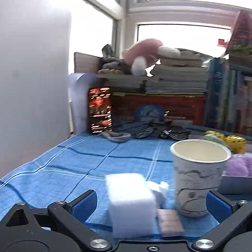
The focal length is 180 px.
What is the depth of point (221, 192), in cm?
27.5
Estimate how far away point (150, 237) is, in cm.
18.9
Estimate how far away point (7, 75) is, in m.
0.24
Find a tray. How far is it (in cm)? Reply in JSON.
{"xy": [245, 183], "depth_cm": 26.2}
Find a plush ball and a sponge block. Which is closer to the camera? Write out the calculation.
Plush ball: pixel (242, 165), depth ≈ 31.7 cm
Sponge block: pixel (131, 203), depth ≈ 17.0 cm
Comparison: 17.0 < 31.7
Answer: sponge block
